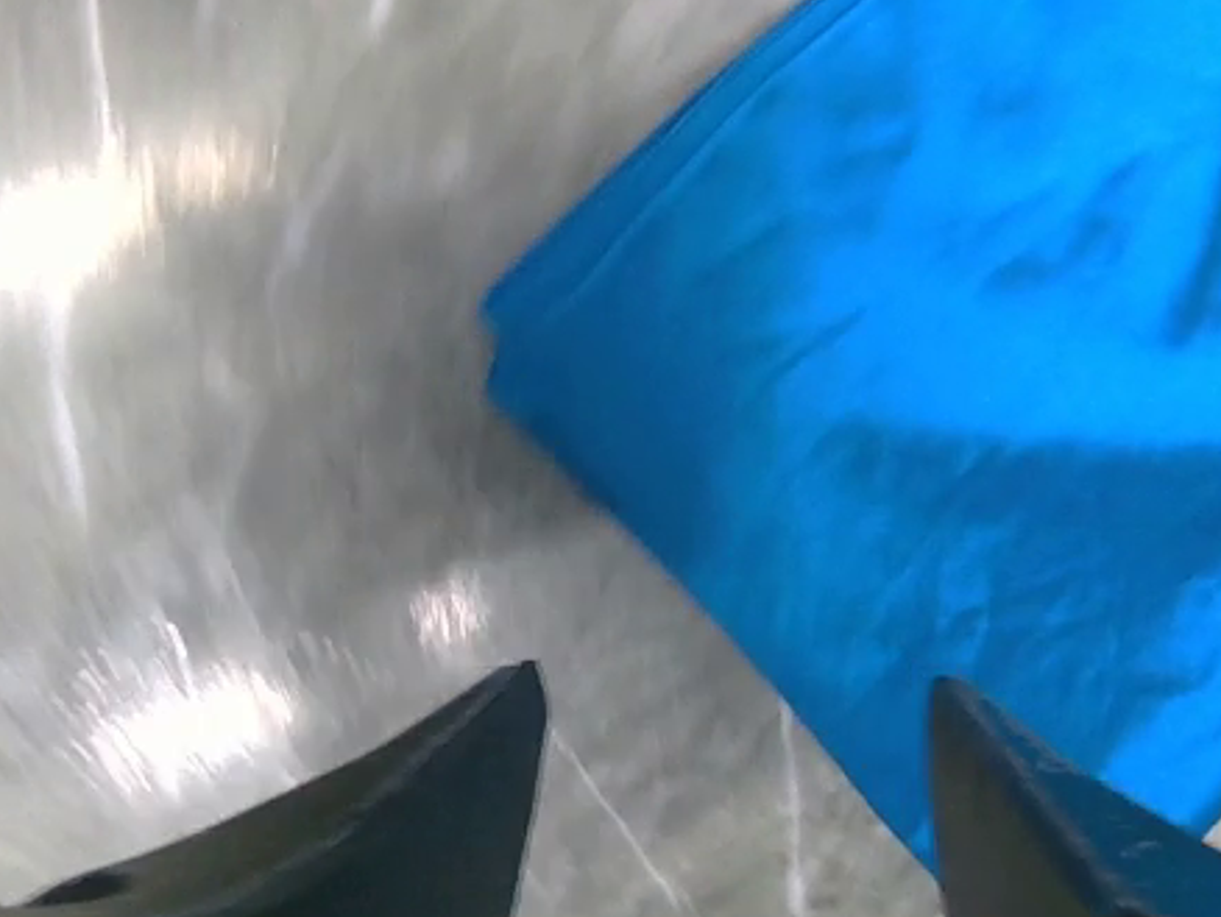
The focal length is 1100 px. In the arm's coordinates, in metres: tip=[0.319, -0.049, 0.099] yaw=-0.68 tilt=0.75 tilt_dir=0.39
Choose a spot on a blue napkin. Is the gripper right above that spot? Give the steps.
Blue napkin: pixel (1046, 341)
Going straight down, the gripper lands at: (567, 551)
Offset right in the image: about 0.117 m
Offset up in the image: about 0.045 m
Image right, in the arm's axes = (cos(yaw), sin(yaw)) = (cos(-0.68), sin(-0.68)) = (0.778, -0.629)
Image up, in the arm's axes = (-sin(yaw), cos(yaw)) = (0.629, 0.778)
Move = offset right * image right + offset up * image up = 0.117 * (0.778, -0.629) + 0.045 * (0.629, 0.778) = (0.119, -0.039) m
Goal = tip + move = (0.319, -0.049) + (0.119, -0.039) = (0.438, -0.088) m
Length of the move = sqrt(0.119^2 + (-0.039)^2) = 0.125 m
Lined up (within 0.02 m)? 0.125 >= 0.02, so no
